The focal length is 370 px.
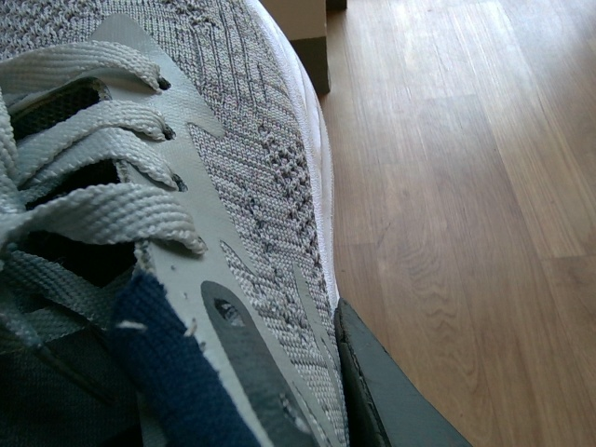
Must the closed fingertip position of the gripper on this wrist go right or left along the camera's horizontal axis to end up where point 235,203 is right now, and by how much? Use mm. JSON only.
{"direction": "left", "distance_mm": 21}

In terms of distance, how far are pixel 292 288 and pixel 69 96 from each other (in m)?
0.061

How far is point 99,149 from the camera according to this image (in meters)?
0.065

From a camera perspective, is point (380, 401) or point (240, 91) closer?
point (380, 401)

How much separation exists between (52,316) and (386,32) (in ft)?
2.685

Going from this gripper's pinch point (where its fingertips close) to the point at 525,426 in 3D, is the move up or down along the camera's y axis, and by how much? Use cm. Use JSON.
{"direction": "down", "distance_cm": 20.9}

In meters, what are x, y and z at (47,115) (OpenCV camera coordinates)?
(-0.052, -0.023, 0.076)

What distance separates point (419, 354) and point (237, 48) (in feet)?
1.522

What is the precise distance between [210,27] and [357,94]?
2.019ft

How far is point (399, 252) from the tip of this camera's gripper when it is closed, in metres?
0.460

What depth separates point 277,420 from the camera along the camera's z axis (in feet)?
0.178

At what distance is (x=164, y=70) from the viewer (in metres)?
0.085

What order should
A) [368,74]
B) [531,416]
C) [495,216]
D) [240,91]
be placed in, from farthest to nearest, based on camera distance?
[368,74] > [495,216] > [531,416] > [240,91]

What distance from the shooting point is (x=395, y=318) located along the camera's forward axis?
0.499 m

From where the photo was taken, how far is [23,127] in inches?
2.96

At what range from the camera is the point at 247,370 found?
0.056 m

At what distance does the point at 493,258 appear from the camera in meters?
0.523

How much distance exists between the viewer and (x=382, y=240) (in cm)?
54.8

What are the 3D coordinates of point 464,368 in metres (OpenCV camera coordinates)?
(0.208, 0.176, 0.462)

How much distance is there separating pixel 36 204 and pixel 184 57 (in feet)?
0.161

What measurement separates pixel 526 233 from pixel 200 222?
1.904 feet

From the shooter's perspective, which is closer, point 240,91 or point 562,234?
point 240,91

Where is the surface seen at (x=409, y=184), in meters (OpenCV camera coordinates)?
(0.175, -0.067, 0.584)

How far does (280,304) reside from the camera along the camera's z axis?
2.84 inches

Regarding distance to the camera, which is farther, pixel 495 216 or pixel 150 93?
pixel 495 216

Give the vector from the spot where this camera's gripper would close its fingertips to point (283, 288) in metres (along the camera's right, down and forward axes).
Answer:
(-0.011, -0.010, -0.025)

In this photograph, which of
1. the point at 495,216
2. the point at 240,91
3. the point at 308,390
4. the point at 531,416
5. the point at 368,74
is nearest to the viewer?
the point at 308,390
